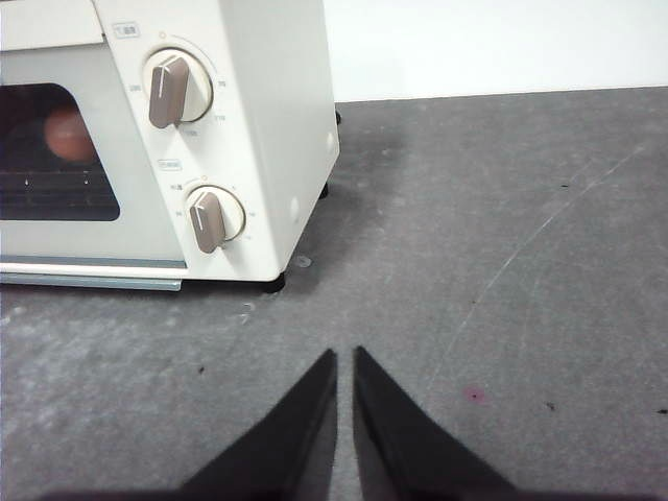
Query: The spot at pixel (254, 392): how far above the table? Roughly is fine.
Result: 0mm
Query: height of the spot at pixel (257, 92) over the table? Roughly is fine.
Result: 140mm
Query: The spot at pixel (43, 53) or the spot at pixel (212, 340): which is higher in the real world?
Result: the spot at pixel (43, 53)
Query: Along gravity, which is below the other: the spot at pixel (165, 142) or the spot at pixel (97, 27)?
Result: the spot at pixel (165, 142)
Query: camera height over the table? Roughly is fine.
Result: 209mm
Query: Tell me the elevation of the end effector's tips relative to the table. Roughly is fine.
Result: 116mm
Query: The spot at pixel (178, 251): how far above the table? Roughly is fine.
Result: 46mm
